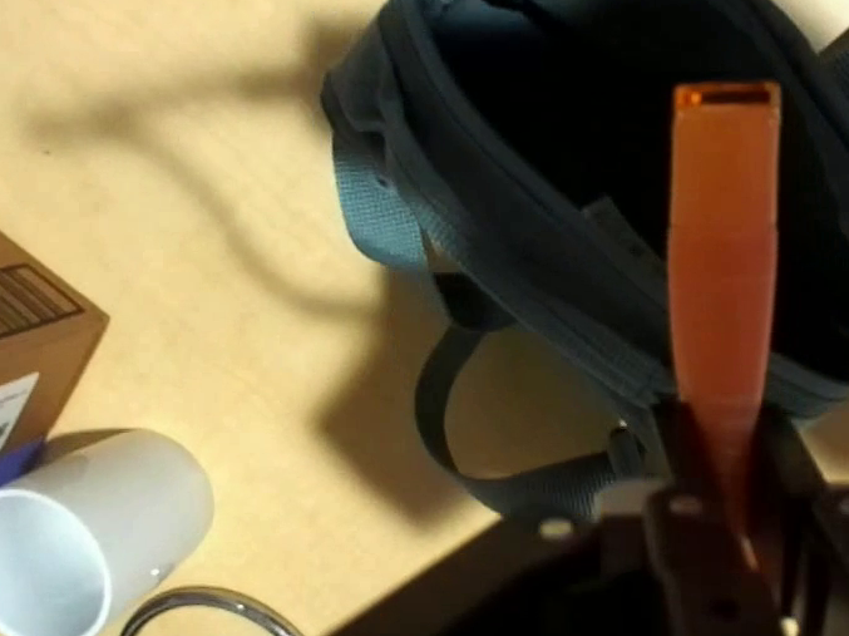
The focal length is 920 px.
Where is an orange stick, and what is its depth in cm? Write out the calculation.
Position in the image: (726, 113)
Edges: (671, 308), (771, 310)
Span in the image = √((771 − 671)² + (310 − 308)²) = 100 px
Physical span ≈ 1.6 cm
Depth = focal length × physical span / span in the image = 920 × 1.6 / 100 = 14.7 cm
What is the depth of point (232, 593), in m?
0.483
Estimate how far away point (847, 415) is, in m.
0.389
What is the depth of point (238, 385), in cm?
45.1
